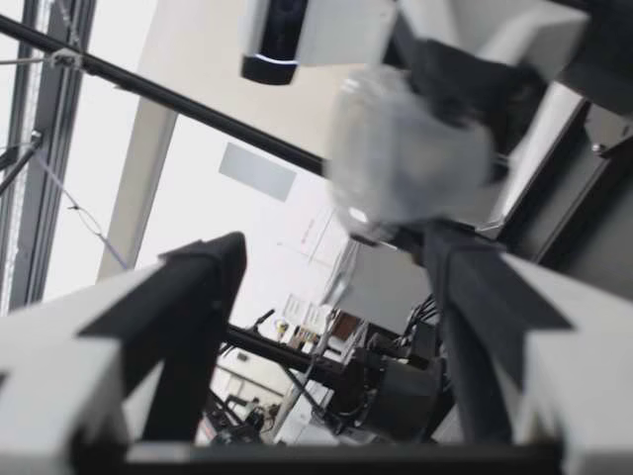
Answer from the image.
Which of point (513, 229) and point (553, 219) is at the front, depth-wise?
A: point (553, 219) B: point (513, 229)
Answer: A
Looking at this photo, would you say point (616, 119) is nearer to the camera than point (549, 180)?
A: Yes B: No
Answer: A
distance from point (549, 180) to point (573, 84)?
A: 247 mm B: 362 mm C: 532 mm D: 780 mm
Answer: A
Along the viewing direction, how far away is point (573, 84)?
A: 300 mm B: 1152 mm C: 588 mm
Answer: C
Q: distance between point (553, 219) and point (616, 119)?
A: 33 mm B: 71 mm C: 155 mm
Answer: C
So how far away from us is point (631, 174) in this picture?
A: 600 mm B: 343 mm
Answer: A
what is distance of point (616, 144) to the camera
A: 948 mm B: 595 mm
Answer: B
